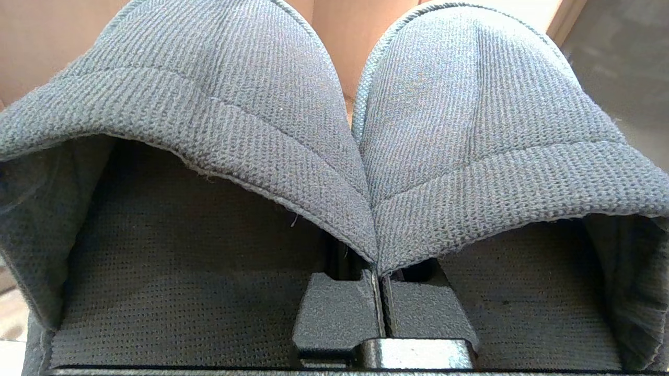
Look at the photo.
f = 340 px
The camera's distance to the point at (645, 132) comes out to ninety-six centimetres.
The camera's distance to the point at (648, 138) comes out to ninety-six centimetres.
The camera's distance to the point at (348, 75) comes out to one hundred fifty-one centimetres.
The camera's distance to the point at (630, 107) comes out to ninety-six centimetres.
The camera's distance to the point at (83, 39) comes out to ninety-nine centimetres.
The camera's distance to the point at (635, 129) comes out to ninety-seven centimetres.
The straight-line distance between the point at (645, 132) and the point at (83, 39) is one hundred sixty-five centimetres.
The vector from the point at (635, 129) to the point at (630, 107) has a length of seven centimetres.
